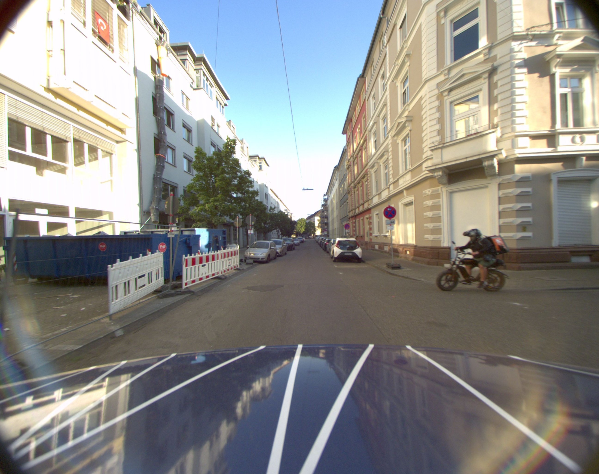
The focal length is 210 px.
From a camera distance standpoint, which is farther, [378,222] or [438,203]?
[378,222]

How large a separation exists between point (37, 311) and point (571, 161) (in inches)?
673

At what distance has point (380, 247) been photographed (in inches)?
691

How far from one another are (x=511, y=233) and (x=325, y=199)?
67870 millimetres

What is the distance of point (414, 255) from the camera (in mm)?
11328

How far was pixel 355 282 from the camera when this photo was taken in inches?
313

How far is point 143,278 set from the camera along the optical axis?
528cm

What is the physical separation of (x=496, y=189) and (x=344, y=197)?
1127 inches

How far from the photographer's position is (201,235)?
10519mm

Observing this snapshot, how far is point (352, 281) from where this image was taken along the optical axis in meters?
7.94

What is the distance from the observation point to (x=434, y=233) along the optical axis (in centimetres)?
970

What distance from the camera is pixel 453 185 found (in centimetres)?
904

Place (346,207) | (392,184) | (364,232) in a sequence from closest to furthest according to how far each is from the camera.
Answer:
(392,184)
(364,232)
(346,207)

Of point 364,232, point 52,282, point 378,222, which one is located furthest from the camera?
point 364,232

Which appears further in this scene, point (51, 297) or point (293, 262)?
point (293, 262)

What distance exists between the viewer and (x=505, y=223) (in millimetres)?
7894

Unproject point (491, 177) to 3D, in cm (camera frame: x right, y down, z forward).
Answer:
(712, -231, 784)

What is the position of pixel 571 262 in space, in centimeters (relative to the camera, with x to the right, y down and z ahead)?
(985, 82, 765)

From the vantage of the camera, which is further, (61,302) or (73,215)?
(73,215)

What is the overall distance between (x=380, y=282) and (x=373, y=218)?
13158 mm

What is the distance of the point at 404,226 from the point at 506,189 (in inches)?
209

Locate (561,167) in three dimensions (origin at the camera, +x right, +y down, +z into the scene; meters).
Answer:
(9.45, -2.61, 7.62)

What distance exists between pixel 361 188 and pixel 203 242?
19519 mm
